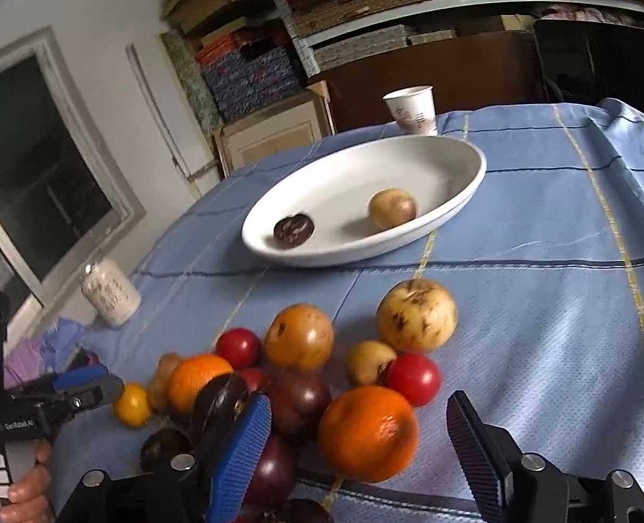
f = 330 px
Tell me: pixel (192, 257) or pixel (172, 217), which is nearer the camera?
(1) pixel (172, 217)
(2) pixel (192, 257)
(2) pixel (192, 257)
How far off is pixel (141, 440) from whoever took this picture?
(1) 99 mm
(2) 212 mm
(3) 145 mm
(2) 212 mm
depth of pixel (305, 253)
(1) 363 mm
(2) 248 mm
(2) 248 mm
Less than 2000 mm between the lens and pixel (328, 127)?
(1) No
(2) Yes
(2) Yes
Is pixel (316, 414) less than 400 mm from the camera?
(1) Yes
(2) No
(1) Yes
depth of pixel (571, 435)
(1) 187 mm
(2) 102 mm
(2) 102 mm
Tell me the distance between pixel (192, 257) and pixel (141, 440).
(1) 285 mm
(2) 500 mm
(1) 285 mm
